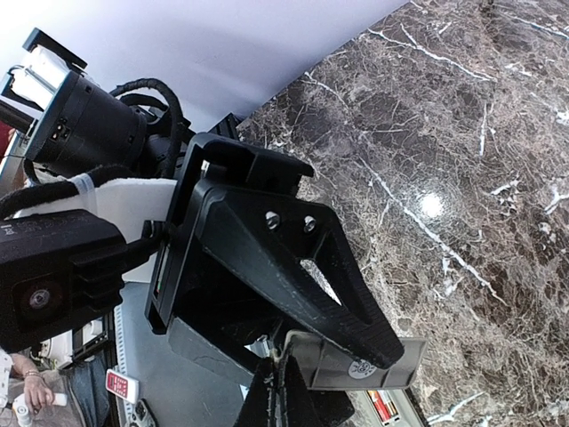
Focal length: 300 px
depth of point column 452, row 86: 37.4cm
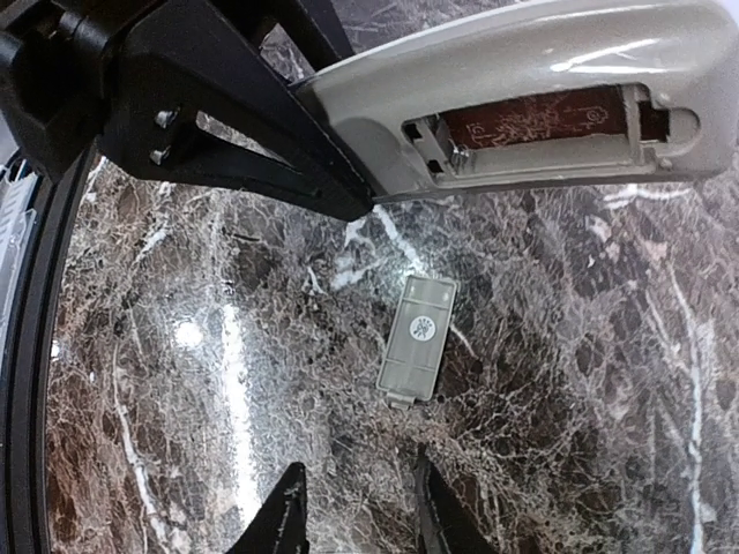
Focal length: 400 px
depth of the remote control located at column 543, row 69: 6.3cm
